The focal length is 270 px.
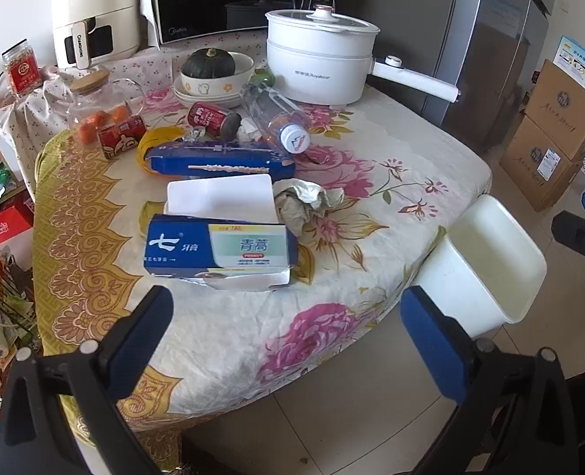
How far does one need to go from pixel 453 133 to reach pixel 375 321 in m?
0.632

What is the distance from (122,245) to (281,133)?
0.773ft

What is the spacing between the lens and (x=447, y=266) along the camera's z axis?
39.9 cm

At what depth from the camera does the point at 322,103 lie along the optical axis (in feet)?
1.572

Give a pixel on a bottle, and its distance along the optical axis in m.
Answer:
[278,118], 0.296 m

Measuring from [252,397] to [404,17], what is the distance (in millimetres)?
898

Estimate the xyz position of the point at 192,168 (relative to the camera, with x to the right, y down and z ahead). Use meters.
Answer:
(-0.115, -0.078, 0.287)

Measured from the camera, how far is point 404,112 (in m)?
0.531

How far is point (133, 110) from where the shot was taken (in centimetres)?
45.6

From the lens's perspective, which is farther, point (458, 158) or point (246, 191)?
point (458, 158)

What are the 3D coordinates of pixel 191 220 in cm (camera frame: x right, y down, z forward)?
(-8.8, -1.4, 22.4)

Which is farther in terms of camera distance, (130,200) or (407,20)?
(407,20)

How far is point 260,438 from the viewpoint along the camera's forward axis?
1.367 ft

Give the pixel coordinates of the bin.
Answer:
[486, 261]

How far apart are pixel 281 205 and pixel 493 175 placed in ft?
3.703

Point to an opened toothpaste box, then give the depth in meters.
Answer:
(221, 250), 0.223 meters

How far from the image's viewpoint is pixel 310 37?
0.370 meters

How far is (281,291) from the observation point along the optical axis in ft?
0.891

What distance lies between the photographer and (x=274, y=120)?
0.296m

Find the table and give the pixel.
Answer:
[407,165]

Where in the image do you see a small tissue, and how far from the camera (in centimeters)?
(249, 129), 38.1 centimeters

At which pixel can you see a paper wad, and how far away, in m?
(304,199), 0.299 m

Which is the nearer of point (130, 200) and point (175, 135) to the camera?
point (130, 200)
